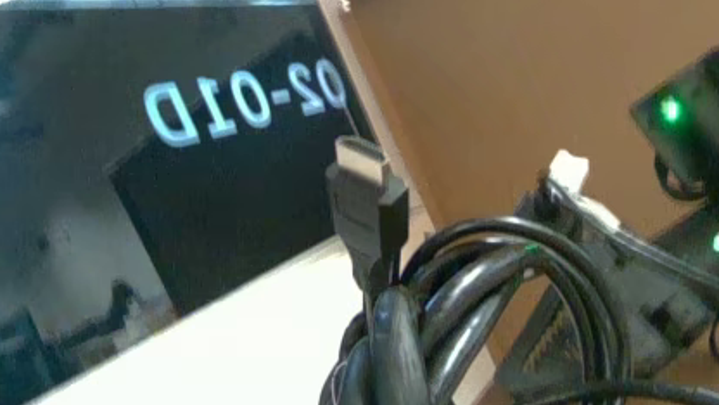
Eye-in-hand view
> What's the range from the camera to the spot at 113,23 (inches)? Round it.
roughly 31 in
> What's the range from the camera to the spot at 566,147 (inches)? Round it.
roughly 35 in
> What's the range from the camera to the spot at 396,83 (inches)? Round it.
roughly 42 in
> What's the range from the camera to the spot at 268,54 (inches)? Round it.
roughly 39 in
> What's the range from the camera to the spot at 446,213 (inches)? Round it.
roughly 43 in
